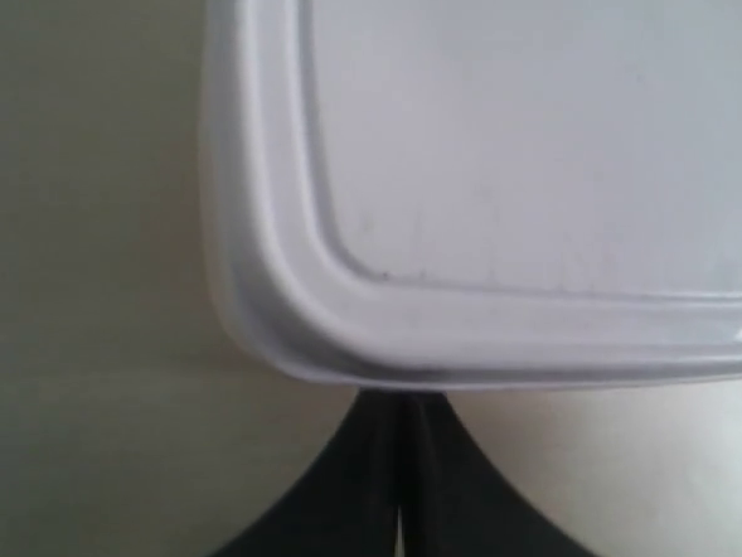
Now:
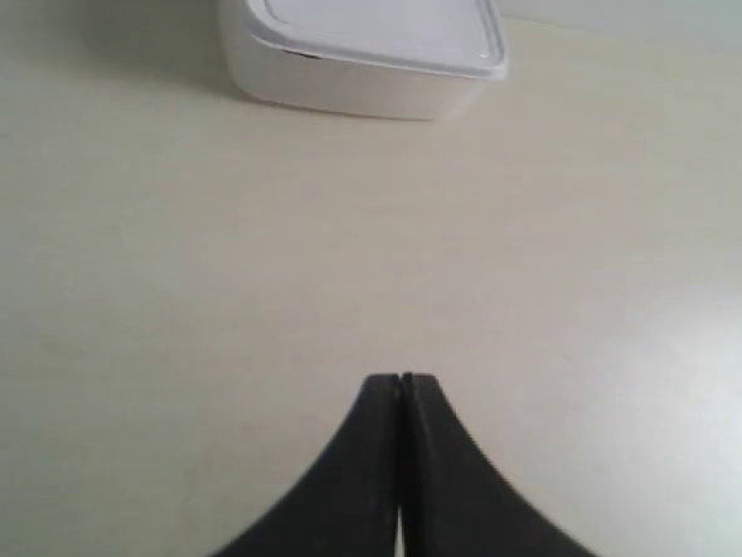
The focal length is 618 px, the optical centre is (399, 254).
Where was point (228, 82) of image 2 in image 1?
out of view
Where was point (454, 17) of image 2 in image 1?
out of view
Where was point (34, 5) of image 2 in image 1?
out of view
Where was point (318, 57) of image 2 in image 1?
out of view
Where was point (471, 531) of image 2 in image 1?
on the gripper
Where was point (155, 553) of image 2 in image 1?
out of view
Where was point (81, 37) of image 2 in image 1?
out of view
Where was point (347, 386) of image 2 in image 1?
out of view
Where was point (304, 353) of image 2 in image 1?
out of view
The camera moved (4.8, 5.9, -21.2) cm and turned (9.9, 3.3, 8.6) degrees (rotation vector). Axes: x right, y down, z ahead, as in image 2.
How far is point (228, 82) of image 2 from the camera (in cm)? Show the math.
Same point in image 1: out of view, so can't triangulate
Depth by eye ≈ 40.3 cm
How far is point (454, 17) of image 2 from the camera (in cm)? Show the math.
Same point in image 1: out of view, so can't triangulate
Depth by eye ≈ 43.7 cm
